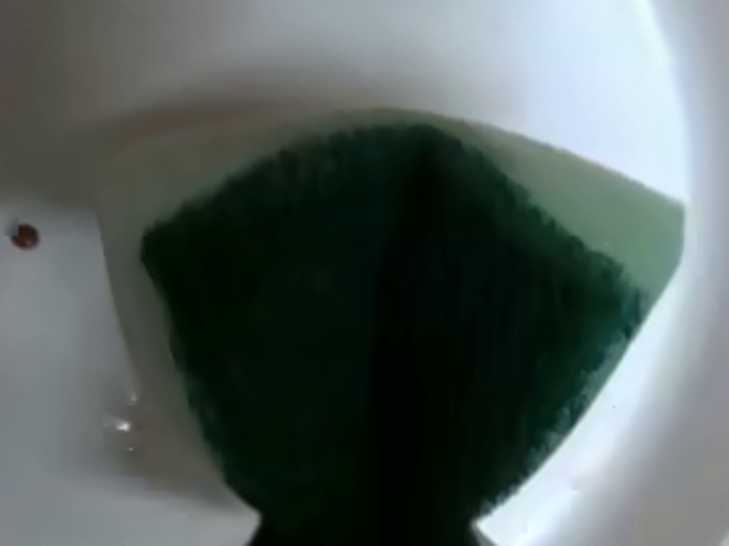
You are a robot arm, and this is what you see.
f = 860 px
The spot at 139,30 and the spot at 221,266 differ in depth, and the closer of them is the spot at 221,266.
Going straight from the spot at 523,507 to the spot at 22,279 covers 3.6 in.
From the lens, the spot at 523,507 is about 6.0 in away.
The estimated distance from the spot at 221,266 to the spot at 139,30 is 2.1 in.
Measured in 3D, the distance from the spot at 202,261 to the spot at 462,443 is 1.0 in.
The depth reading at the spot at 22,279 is 4.5 in.
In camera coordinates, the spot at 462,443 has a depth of 2.8 in.
